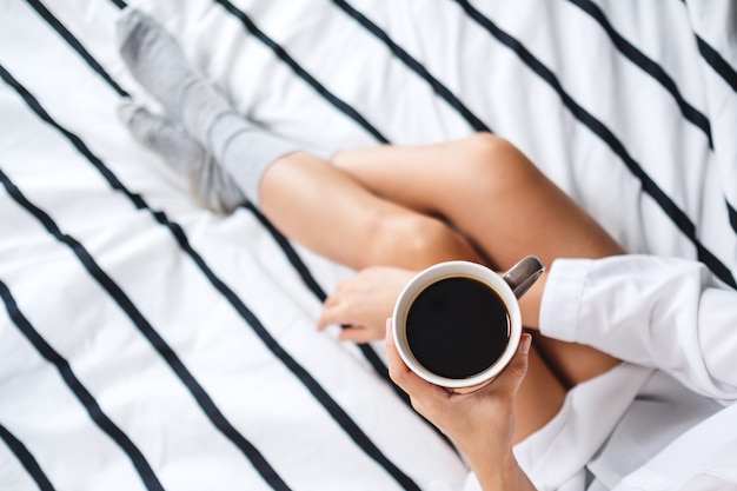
Find the true width of the white coffee mug near [456, 319]. Answer in centimetres. Answer in JSON.
=> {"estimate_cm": 9.6}
How far is the shirt cuff near [563, 298] located from the mug rim near [435, 278]? Answer in centimetres. Answer in JSON.
=> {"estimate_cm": 18.6}
What distance is the white coffee mug near [456, 319] from the camera at? Answer in centimetres. Answer in JSON.
=> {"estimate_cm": 77.4}
Measure the width of the mug rim near [435, 278] from the image. Answer in centimetres. Answer in JSON.
=> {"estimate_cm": 9.7}
I'd like the distance from the camera to the shirt cuff near [563, 298]. Answer in centimetres. Answer in JSON.
=> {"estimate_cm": 90.7}
